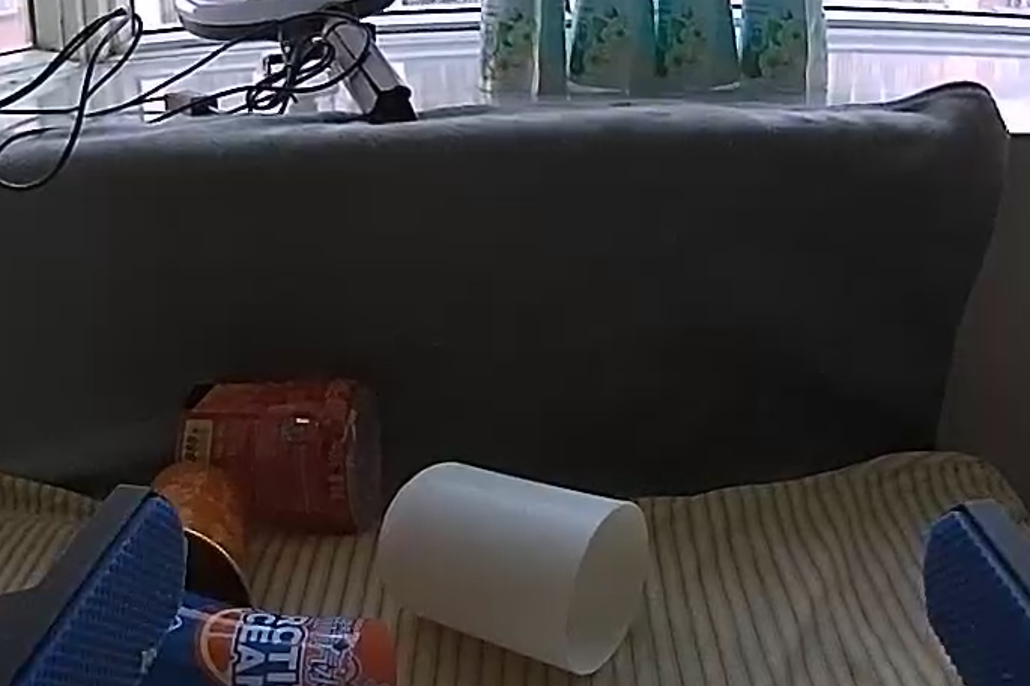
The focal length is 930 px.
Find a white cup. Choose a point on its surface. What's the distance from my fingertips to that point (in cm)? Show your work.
Where the fingertips would meet: pixel (556, 499), depth: about 12.9 cm
White cup: pixel (516, 564), depth: about 33.9 cm
Forward = object depth - fingertip depth = 33.9 - 12.9 = 21.0 cm
Right of the fingertips: about -1.3 cm
Down from the fingertips: about 8.6 cm
Total distance = sqrt(forward^2 + right^2 + down^2) = sqrt(21.0^2 + (-1.3)^2 + 8.6^2) = 22.7 cm
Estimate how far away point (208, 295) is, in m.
0.48
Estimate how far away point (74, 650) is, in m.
0.08
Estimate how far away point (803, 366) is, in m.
0.51
